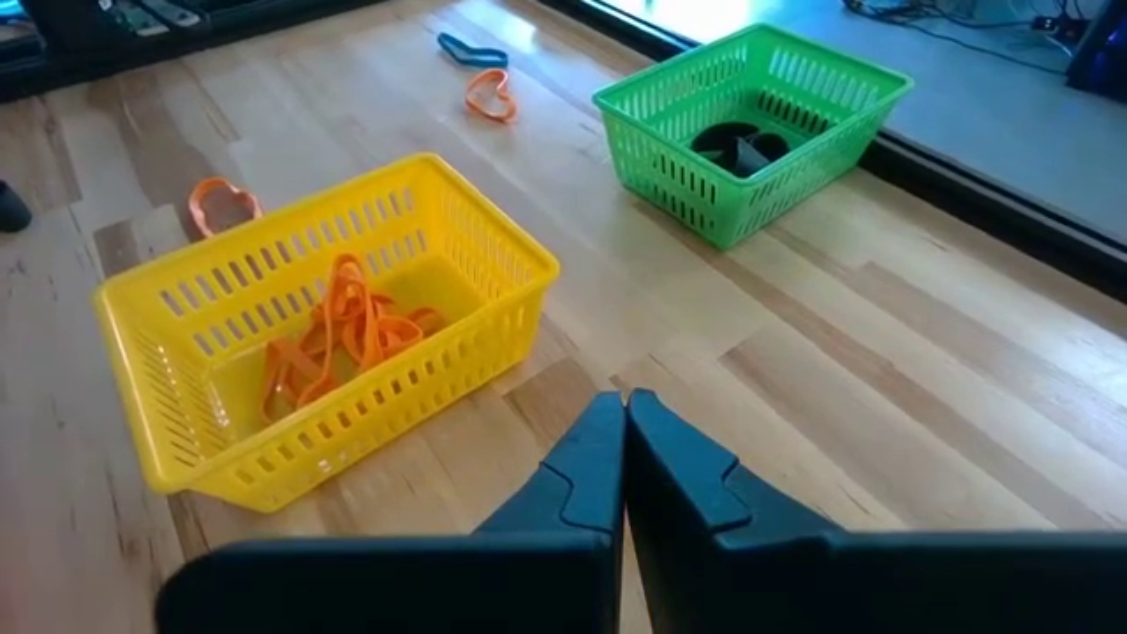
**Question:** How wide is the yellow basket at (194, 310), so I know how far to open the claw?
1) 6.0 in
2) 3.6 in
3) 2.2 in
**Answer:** 1)

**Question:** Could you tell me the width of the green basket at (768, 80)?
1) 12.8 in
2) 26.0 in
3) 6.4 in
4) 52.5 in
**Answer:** 3)

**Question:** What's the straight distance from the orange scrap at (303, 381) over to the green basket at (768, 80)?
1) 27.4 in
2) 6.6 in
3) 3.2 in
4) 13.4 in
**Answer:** 4)

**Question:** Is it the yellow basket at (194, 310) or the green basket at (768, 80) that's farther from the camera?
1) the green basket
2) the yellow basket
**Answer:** 1)

